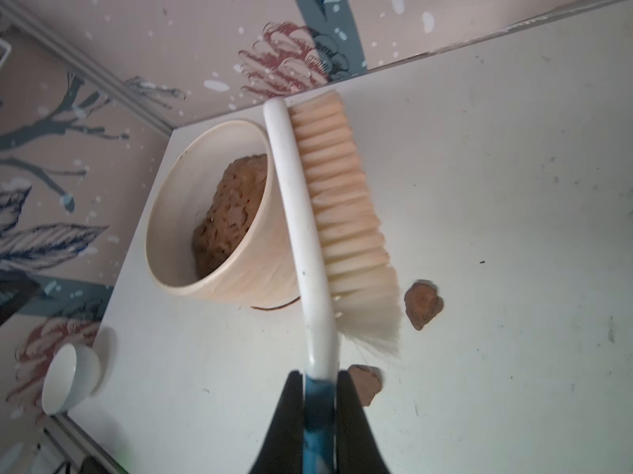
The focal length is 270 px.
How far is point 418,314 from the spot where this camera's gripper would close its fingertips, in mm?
257

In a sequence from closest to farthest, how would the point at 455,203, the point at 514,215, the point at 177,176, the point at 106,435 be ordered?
the point at 514,215 < the point at 455,203 < the point at 177,176 < the point at 106,435

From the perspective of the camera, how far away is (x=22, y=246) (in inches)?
22.97

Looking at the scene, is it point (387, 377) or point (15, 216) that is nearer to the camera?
point (387, 377)

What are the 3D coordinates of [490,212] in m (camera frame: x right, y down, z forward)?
(0.208, -0.027, 0.316)

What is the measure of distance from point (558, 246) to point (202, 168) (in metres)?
0.440

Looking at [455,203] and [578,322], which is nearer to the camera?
[578,322]

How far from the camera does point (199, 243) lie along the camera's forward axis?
38.2cm

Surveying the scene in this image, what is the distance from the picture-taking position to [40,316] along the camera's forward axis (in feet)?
1.998

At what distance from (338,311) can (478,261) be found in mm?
289

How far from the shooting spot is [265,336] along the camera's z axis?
414 millimetres

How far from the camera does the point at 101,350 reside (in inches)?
24.04

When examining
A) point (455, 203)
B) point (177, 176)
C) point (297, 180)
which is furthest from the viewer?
point (177, 176)

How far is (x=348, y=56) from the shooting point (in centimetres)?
50.7

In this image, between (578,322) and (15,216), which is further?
(15,216)

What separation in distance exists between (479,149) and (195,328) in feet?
1.733

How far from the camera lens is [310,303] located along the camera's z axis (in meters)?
0.079

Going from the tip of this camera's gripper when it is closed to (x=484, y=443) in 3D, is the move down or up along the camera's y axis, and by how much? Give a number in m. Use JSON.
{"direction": "down", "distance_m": 0.137}

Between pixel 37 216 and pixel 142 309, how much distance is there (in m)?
0.311

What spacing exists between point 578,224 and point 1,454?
1.074 m

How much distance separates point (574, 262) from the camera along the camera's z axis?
0.873ft

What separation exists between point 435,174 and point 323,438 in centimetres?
35.5

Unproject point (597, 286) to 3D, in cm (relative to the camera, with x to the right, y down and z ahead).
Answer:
(26.8, 4.4, 25.3)

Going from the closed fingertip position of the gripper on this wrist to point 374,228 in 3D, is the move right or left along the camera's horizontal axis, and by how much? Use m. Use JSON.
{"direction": "right", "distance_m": 0.019}

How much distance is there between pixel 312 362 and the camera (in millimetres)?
76

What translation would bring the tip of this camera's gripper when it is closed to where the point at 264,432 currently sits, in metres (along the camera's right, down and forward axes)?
(-0.073, 0.200, 0.272)

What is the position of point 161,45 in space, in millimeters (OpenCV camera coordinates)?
(-338, -390, 576)
